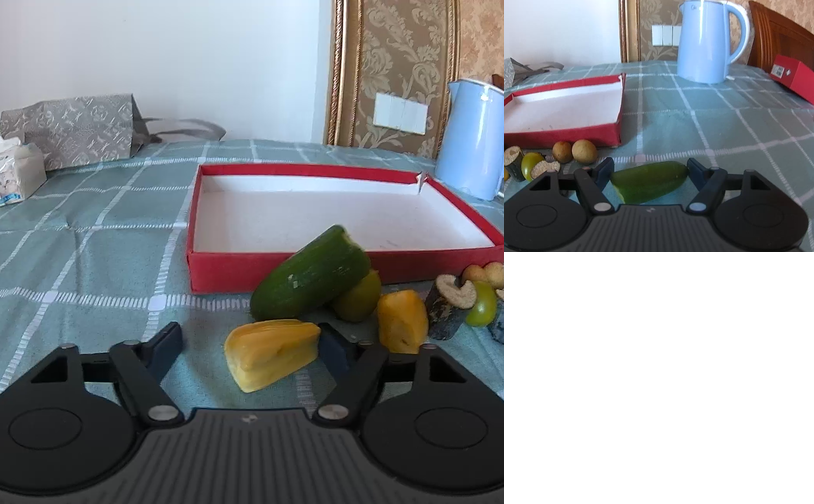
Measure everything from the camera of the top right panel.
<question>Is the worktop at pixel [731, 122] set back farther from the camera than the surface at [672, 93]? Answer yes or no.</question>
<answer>no</answer>
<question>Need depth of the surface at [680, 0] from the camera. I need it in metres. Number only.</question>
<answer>0.531</answer>
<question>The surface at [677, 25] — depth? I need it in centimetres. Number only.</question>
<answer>59.4</answer>
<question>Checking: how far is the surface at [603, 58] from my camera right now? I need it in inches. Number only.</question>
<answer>28.2</answer>
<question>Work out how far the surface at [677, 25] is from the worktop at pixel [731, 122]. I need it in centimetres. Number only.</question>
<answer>53.6</answer>
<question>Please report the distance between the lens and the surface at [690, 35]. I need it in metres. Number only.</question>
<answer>0.378</answer>
